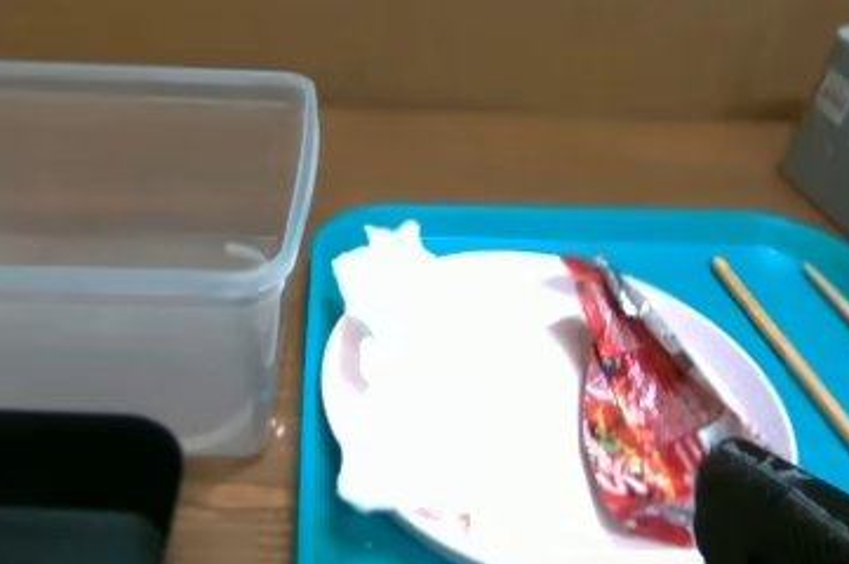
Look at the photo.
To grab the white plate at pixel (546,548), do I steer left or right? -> Right, judging by the image.
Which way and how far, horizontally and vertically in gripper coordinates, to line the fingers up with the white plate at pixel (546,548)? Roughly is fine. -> Go 0.07 m to the right and 0.15 m down.
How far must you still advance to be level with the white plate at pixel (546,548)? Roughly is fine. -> Around 0.11 m to go.
